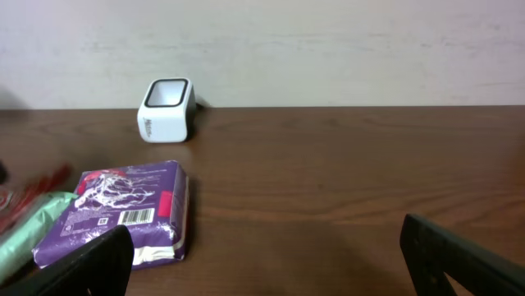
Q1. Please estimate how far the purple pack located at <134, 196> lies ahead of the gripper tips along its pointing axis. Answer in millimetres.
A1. 160

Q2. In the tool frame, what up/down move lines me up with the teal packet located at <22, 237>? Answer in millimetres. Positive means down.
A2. +128

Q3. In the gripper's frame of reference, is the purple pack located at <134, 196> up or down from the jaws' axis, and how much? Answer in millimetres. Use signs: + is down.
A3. +93

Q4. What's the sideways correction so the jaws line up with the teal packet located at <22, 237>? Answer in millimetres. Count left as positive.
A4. +247

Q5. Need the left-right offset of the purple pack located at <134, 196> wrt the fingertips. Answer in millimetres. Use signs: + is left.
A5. +134

